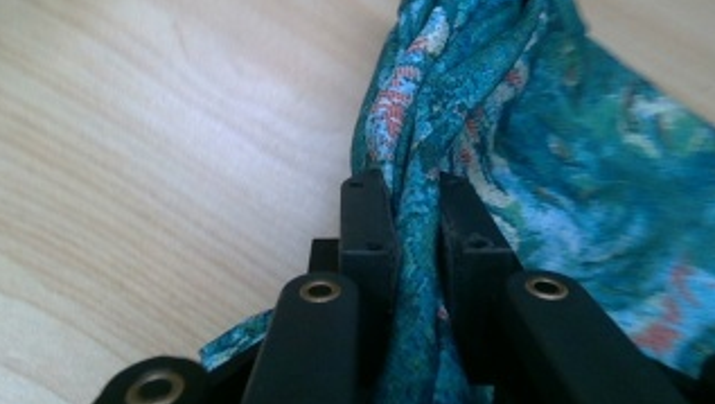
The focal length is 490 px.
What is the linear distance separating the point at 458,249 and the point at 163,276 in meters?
0.101

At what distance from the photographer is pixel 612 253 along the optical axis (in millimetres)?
158

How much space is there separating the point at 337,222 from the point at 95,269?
73mm

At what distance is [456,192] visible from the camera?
0.310 ft

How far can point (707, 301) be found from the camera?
0.152m

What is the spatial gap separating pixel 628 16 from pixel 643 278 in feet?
0.435

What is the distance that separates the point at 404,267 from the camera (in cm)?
8.5

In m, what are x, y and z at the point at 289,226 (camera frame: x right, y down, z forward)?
(-0.022, 0.008, 0.158)

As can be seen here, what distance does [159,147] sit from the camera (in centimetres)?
16.2

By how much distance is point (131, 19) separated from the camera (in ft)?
0.588

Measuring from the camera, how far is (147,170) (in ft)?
0.519

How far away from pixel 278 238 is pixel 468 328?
89 mm

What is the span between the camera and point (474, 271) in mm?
77

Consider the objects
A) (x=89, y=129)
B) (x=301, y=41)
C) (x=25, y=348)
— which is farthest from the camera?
(x=301, y=41)

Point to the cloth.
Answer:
(465, 95)

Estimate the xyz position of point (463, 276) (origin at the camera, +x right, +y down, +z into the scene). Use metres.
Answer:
(0.017, 0.012, 0.078)

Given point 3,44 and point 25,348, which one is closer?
point 25,348

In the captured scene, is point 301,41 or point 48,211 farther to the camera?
point 301,41
